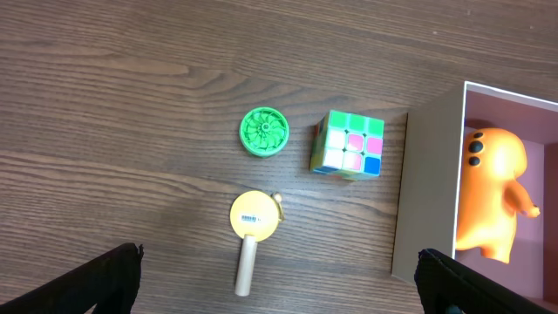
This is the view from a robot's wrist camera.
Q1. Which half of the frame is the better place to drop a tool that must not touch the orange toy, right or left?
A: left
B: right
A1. A

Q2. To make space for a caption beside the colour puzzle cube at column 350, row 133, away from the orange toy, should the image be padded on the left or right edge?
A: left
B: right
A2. A

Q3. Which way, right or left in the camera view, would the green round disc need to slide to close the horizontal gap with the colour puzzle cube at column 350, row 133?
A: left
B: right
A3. B

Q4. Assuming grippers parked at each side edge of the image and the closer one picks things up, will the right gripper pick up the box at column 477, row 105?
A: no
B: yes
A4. B

